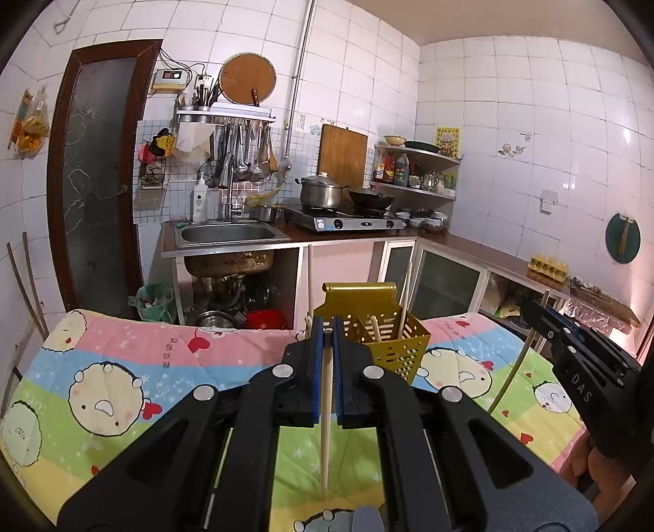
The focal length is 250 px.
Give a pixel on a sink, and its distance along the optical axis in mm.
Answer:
[229,233], 1150 mm

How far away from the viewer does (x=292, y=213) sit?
1.44 meters

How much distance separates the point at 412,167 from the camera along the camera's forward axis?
6.456 feet

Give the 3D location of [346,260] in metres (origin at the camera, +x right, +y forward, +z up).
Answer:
(0.113, 1.437, 0.004)

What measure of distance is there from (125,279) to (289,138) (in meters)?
1.37

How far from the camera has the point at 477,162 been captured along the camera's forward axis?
171.8 centimetres

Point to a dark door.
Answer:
(98,176)

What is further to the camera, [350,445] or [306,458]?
[350,445]

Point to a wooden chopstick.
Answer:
(326, 430)

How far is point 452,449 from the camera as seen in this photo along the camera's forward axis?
0.05m

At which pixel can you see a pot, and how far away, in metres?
[323,192], 1.353 metres

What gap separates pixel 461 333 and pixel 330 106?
1708mm

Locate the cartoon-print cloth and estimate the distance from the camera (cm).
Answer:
(123, 368), 27.6 cm

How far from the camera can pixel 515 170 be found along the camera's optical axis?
1455mm

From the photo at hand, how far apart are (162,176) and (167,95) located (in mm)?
519

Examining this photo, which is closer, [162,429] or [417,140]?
[162,429]

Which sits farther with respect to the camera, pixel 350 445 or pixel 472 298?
pixel 472 298

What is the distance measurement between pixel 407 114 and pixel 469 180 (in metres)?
0.88

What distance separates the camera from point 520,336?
3.747ft

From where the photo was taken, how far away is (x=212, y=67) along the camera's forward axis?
1.05m

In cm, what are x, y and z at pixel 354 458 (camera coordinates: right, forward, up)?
(3.4, 23.4, -23.8)

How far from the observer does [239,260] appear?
3.524 feet

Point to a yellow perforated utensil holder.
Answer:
(384, 327)
